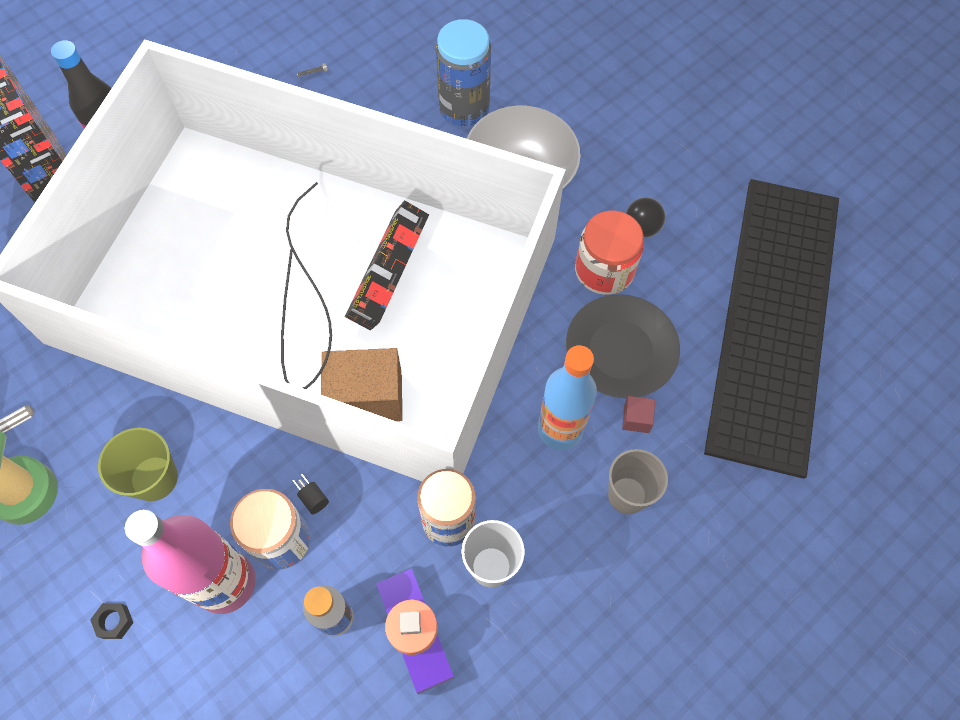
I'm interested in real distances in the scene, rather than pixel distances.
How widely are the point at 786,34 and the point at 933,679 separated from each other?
3.226 feet

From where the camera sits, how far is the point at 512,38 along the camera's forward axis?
144.4cm

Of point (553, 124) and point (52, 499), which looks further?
point (553, 124)

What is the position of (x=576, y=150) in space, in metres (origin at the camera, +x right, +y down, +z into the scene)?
(0.139, -0.302, 1.299)

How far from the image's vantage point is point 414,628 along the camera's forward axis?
3.286 feet

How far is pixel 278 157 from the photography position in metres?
1.345

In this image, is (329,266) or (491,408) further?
(329,266)

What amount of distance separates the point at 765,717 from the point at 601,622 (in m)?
0.213

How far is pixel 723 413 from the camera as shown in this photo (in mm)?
1174

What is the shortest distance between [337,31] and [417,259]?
44.3cm

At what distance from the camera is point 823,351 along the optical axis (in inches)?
48.38

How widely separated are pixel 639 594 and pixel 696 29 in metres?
0.908

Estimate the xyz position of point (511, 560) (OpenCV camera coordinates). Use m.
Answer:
(0.038, 0.243, 1.089)

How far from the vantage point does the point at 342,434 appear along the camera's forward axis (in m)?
1.087

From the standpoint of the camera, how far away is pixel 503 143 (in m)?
1.348

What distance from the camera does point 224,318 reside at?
4.062 ft

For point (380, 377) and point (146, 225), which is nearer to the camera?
point (380, 377)
